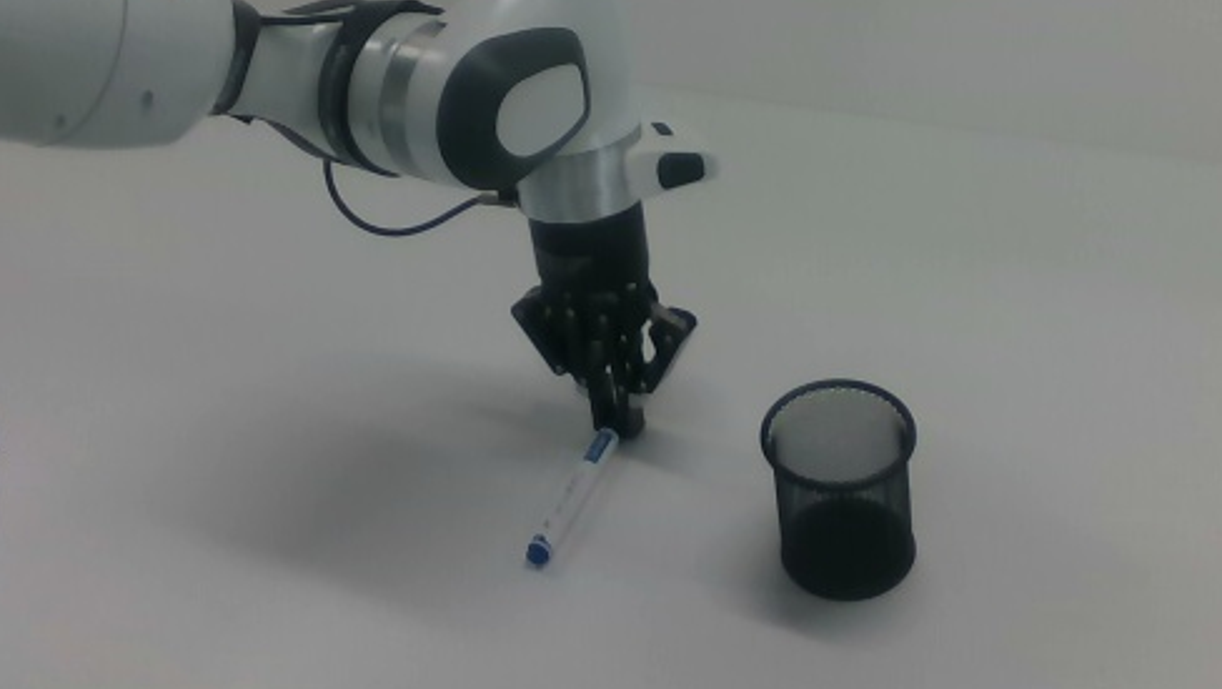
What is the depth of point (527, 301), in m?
1.034
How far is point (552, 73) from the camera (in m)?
0.849
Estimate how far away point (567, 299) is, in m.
1.005
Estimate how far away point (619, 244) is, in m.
0.957
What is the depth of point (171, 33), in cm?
65.0
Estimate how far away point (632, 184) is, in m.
0.938
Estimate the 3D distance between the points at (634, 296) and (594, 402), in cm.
10.0
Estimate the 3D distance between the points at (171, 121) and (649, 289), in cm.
39.6
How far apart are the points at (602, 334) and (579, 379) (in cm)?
5.3
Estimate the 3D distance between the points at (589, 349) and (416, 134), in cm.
25.4
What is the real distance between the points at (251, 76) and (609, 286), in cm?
26.3
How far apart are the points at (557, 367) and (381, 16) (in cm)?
28.9
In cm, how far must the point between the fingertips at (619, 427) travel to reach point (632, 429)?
1.7
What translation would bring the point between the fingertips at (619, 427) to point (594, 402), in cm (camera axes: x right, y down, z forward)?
-1.7, -2.0, -1.5
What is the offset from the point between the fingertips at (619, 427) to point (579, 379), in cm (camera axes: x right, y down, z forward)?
-2.7, -3.6, -1.9
